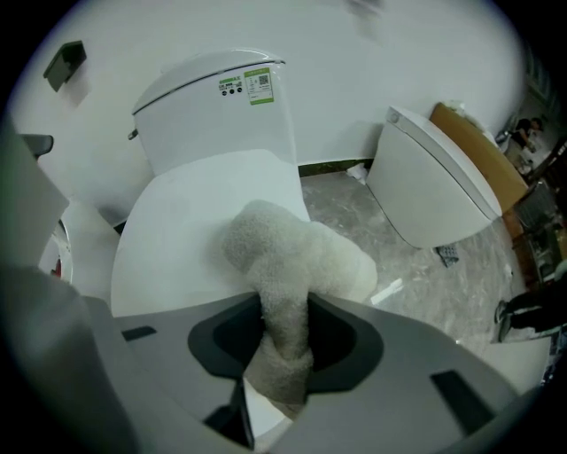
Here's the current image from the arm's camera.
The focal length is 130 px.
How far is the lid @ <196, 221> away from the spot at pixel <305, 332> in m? 0.182 m
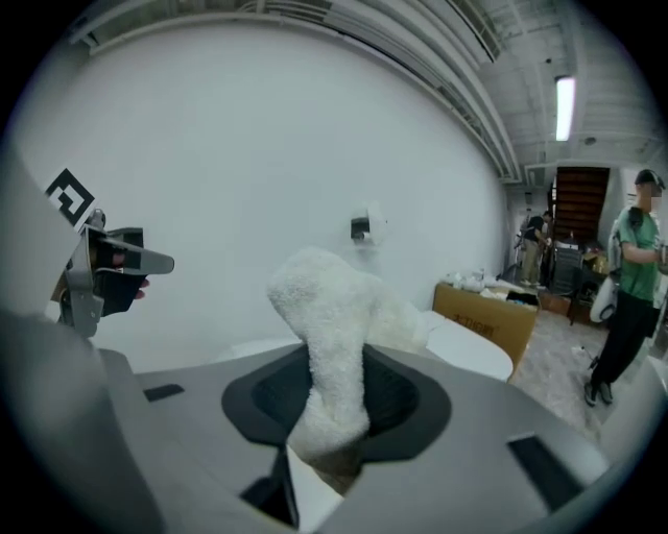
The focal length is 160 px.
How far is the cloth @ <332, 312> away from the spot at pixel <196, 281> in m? 0.719 m
